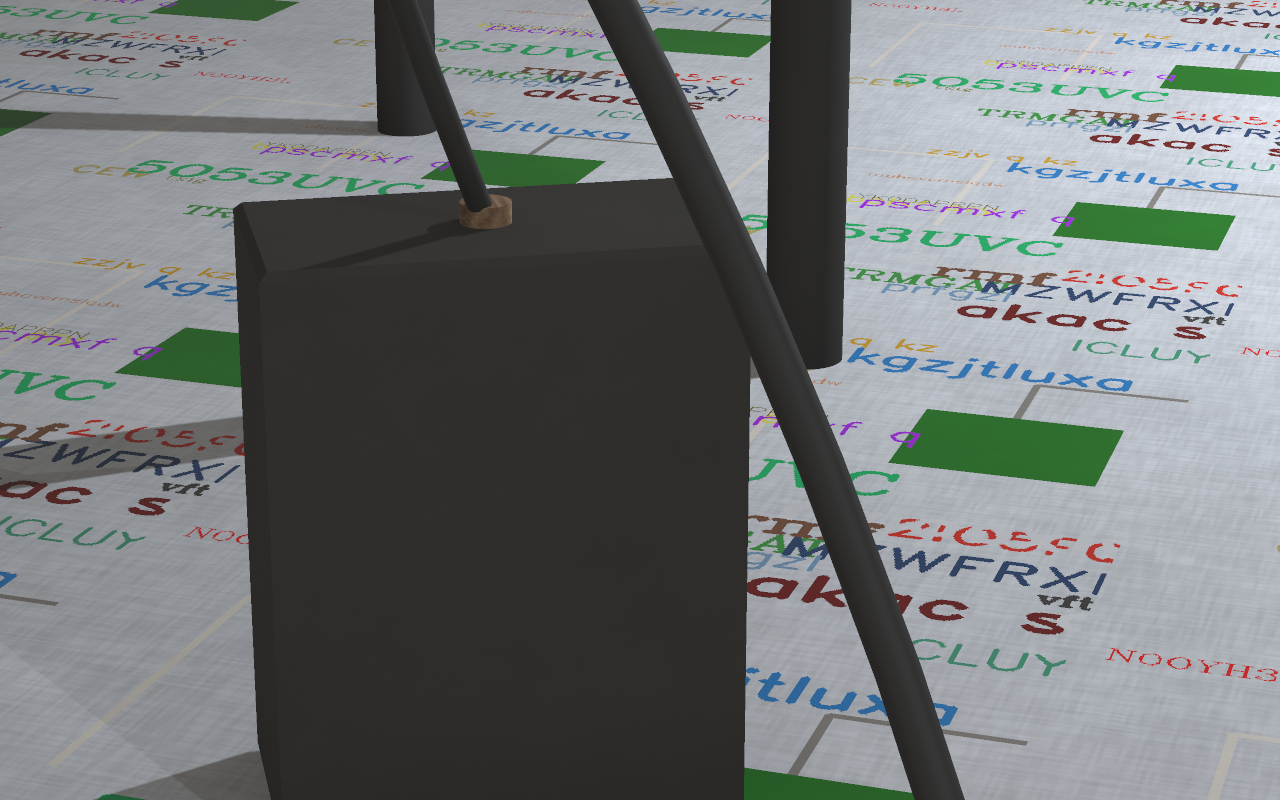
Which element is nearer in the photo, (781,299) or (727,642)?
(727,642)

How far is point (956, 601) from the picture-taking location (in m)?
0.84

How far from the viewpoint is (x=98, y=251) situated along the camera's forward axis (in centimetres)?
117.6

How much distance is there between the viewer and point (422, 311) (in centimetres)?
65.2

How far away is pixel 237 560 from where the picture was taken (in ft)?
2.85

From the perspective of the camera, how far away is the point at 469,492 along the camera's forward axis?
2.194ft

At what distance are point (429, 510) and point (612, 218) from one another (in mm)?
82

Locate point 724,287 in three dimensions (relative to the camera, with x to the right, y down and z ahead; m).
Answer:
(0.011, -0.014, 0.363)

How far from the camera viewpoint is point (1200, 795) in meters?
0.72

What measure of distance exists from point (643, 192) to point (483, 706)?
13.1cm

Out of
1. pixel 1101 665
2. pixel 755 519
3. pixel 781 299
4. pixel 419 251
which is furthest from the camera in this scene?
pixel 781 299

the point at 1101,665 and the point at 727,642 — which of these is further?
the point at 1101,665

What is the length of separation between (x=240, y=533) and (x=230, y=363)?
16.5cm

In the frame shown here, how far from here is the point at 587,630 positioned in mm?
687

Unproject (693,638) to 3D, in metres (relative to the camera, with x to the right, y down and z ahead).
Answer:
(0.013, 0.057, 0.694)

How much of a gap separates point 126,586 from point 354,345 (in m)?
0.23

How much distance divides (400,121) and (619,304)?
71.0 cm

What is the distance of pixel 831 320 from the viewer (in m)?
1.03

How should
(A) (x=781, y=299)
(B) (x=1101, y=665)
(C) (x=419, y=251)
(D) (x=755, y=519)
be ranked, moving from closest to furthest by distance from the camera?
(C) (x=419, y=251) → (B) (x=1101, y=665) → (D) (x=755, y=519) → (A) (x=781, y=299)

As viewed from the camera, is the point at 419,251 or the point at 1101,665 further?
the point at 1101,665

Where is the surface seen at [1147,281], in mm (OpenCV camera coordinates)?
(200, -47, 1139)

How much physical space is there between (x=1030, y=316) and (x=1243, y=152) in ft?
0.92

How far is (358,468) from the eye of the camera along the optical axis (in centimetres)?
66.1
